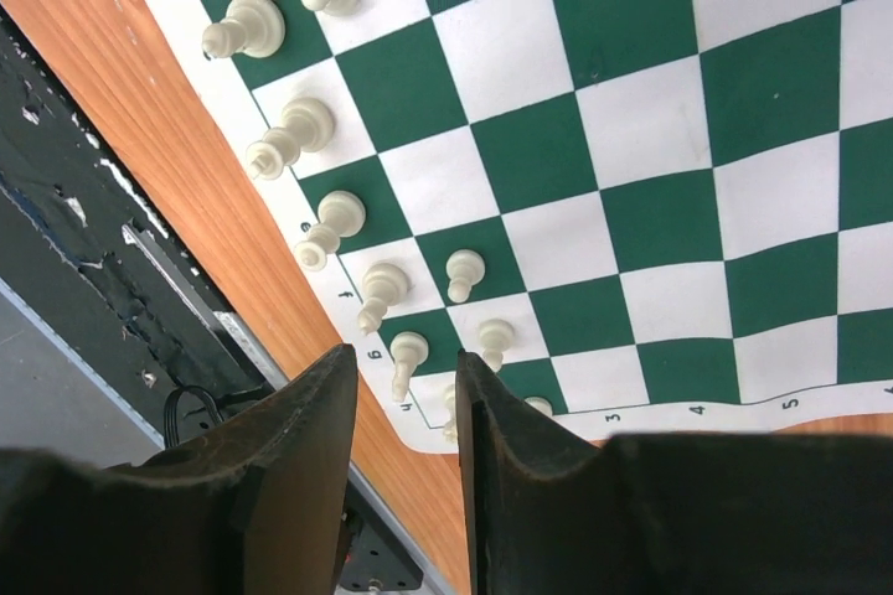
(1) distance left right from fingers to the board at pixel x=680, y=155?
(A) 3.6 inches to the left
(B) 3.6 inches to the right
Solution: B
(2) The white pawn at pixel x=249, y=31 — how far ahead of the fingertips along the approach axis?
(A) 3.7 inches
(B) 2.4 inches
Solution: A
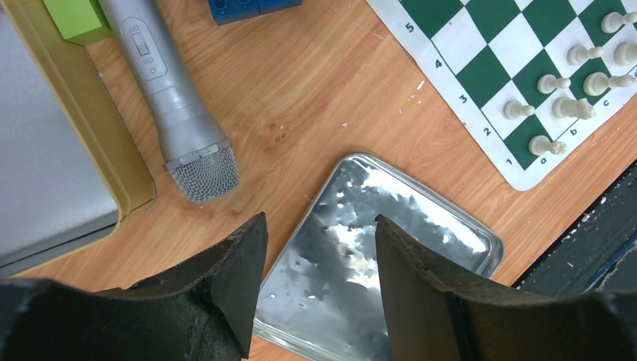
(3) distance left right from fingers to the board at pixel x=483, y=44?
(A) 5.2 inches to the left
(B) 5.2 inches to the right
Solution: B
(4) The silver tray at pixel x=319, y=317 — how far ahead of the fingertips along the approach axis? Use inches.
Solution: 0.5 inches
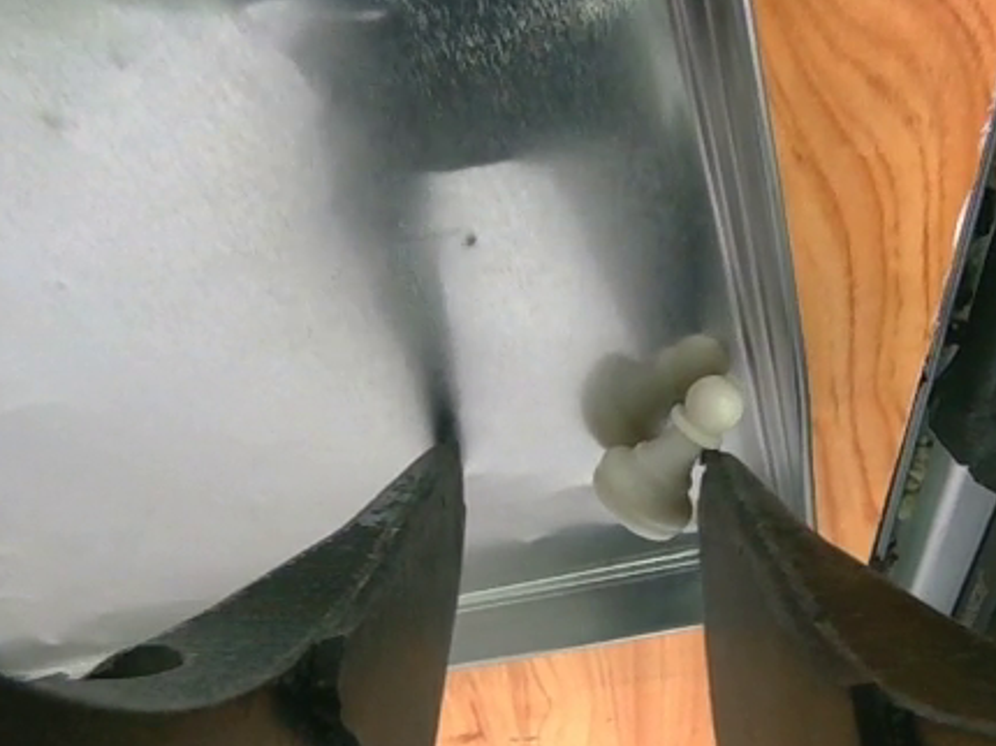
(5) distance left right from fingers to the white pawn at pixel x=642, y=476? Use inches.
Solution: 0.4 inches to the right
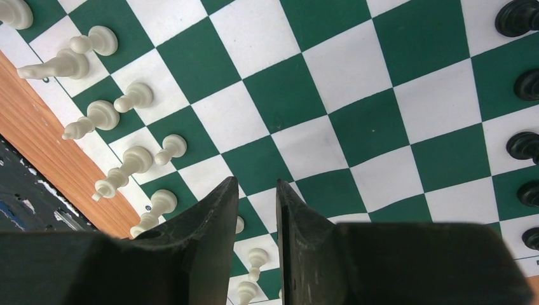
(6) distance left right from fingers to the white pawn at pixel x=100, y=41?
(A) 3.4 inches to the right
(B) 3.4 inches to the left
Solution: B
